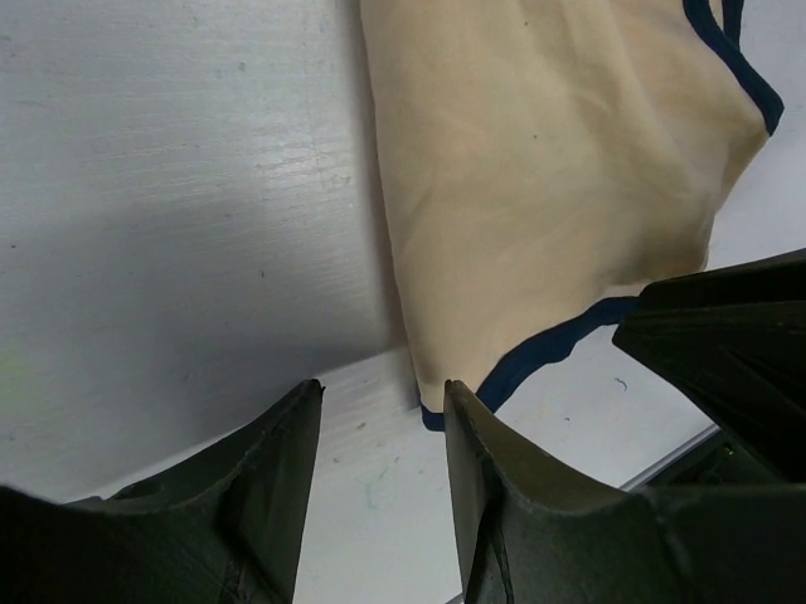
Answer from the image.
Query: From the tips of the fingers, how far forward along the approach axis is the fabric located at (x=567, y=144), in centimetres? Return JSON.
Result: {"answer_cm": 6.1}
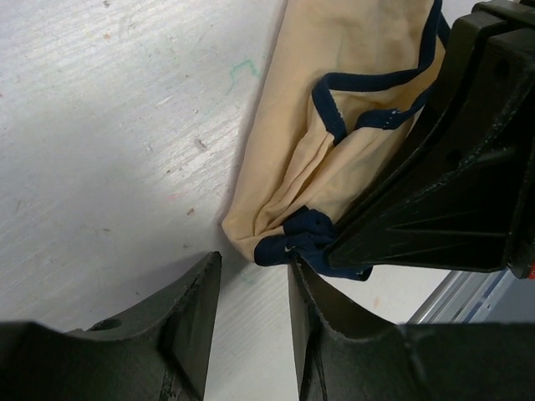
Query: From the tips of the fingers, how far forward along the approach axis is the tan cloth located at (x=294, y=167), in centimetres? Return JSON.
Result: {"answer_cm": 2.8}
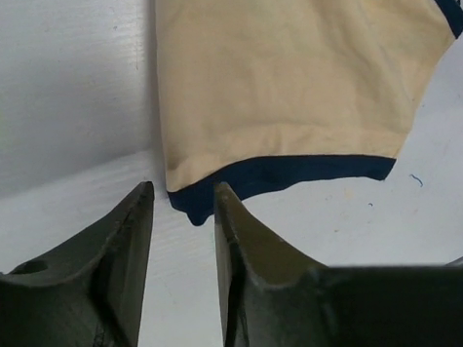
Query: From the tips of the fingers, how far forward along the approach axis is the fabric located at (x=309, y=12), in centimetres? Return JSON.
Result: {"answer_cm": 6.5}
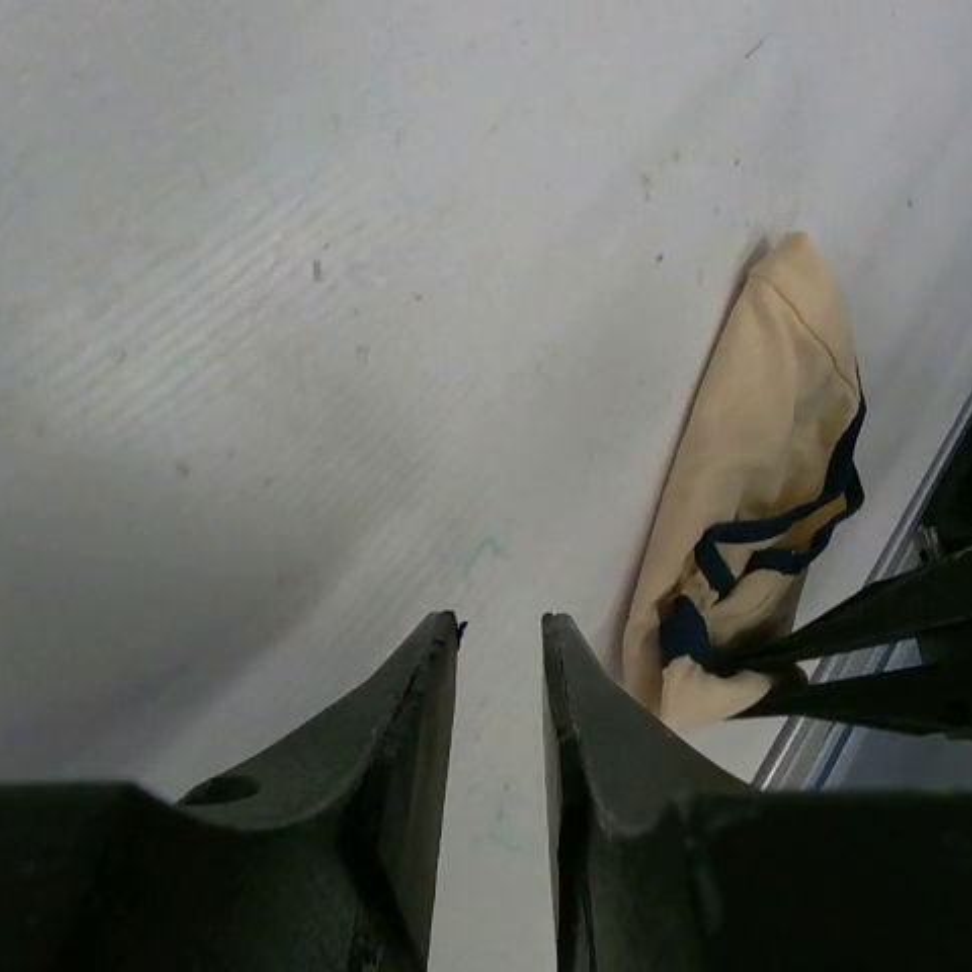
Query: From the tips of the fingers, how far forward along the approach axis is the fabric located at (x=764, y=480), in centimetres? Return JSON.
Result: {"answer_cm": 9.7}
